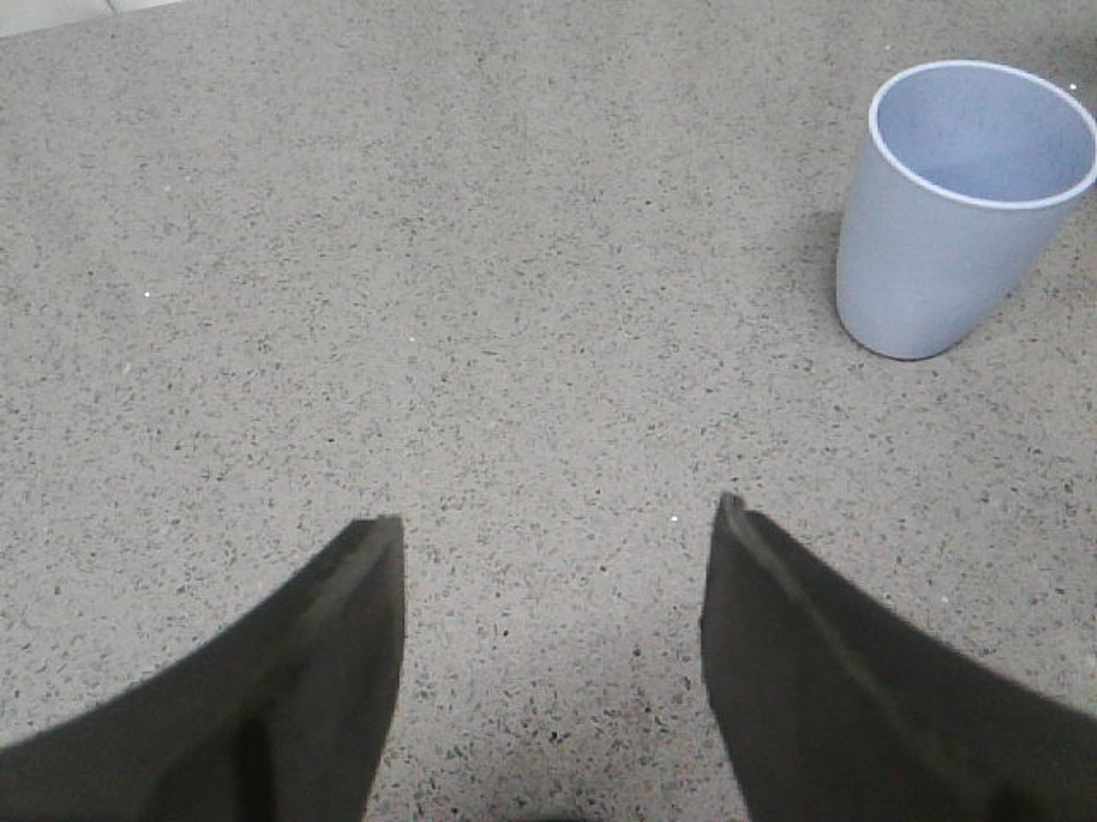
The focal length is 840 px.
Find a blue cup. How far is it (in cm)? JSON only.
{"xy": [960, 213], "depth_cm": 28.2}
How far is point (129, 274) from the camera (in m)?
0.42
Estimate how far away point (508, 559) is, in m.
0.33
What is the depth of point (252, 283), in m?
0.41
